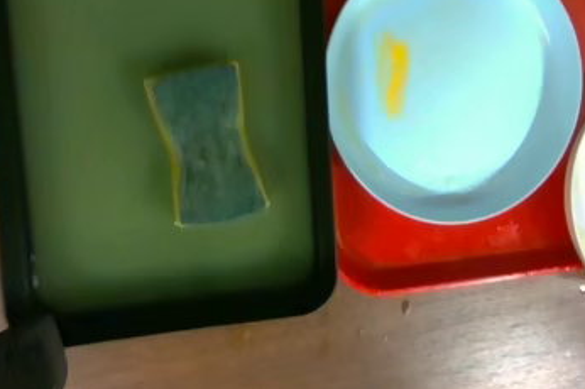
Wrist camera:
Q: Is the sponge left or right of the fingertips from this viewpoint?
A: left
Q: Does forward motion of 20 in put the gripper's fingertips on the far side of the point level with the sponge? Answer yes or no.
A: yes
